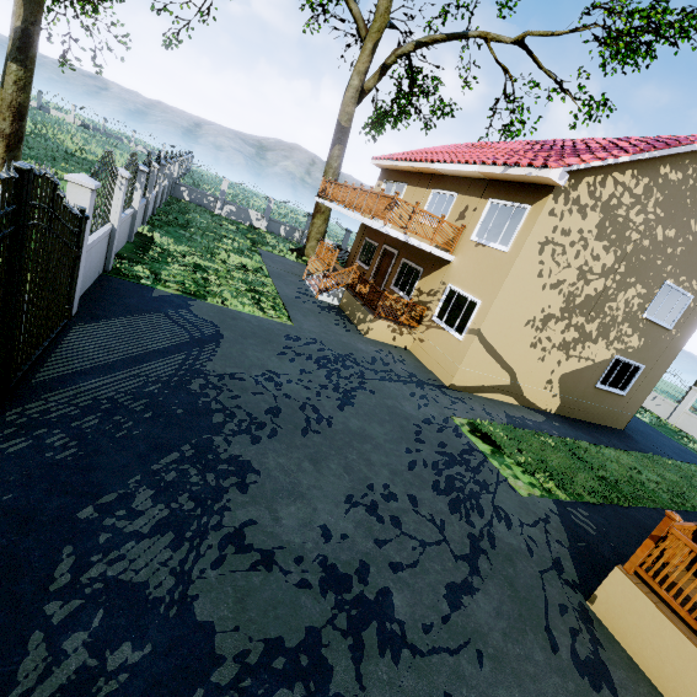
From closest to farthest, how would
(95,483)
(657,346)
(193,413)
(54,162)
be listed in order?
(95,483)
(193,413)
(657,346)
(54,162)

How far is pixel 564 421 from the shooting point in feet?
47.3

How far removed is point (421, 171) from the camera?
17529 mm

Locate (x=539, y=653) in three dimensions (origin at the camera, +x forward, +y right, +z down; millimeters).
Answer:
(4540, 2301, 3682)

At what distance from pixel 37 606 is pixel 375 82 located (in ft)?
85.7

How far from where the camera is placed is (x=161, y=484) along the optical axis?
15.8ft

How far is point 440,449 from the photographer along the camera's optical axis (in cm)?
848

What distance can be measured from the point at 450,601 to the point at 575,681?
1602 mm

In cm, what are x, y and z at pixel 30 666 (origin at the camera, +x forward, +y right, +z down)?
(288, -231, 232)

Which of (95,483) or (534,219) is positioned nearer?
(95,483)

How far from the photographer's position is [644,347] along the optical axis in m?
14.8

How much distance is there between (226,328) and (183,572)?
692 cm

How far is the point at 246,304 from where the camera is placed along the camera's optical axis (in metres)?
12.4

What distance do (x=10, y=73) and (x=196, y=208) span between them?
15676 mm

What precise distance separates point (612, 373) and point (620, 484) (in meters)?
5.85

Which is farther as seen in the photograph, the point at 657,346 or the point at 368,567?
the point at 657,346

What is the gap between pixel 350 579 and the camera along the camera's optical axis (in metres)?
4.55

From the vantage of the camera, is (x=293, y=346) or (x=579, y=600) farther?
(x=293, y=346)

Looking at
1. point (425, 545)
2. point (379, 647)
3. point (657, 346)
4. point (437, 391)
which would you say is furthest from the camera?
point (657, 346)

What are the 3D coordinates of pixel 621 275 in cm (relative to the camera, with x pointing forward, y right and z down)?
(1282, 908, -239)

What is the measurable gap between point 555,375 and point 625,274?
3.99 meters

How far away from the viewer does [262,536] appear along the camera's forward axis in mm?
4662

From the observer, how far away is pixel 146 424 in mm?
5729
